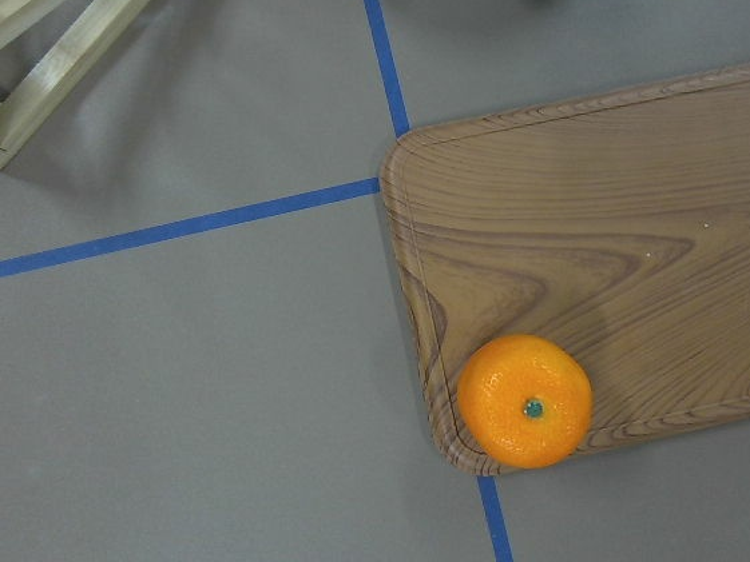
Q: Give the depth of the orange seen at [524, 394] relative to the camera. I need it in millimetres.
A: 326
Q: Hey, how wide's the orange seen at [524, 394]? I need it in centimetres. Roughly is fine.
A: 7
